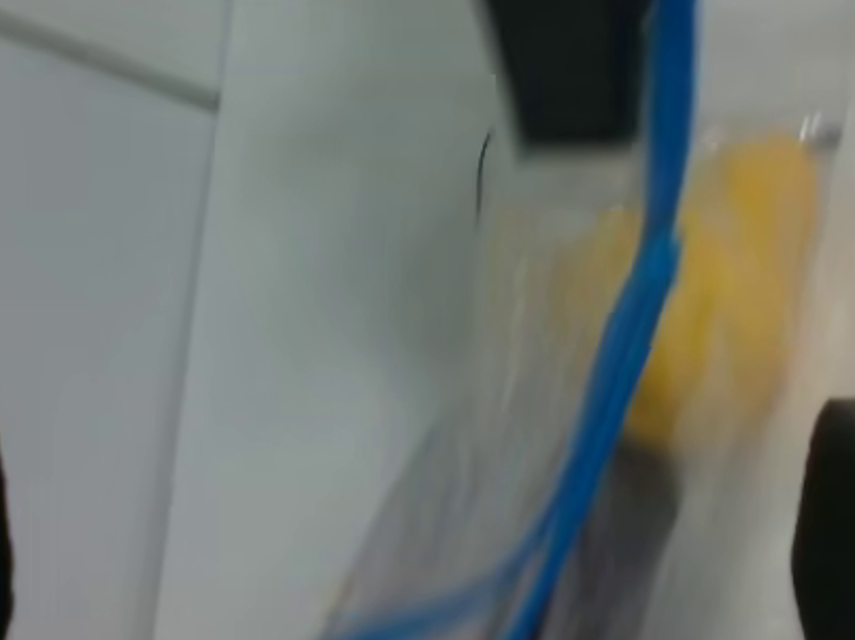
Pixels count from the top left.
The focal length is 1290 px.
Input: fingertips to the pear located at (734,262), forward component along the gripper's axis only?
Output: 240 mm
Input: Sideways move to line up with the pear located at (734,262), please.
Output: right by 106 mm
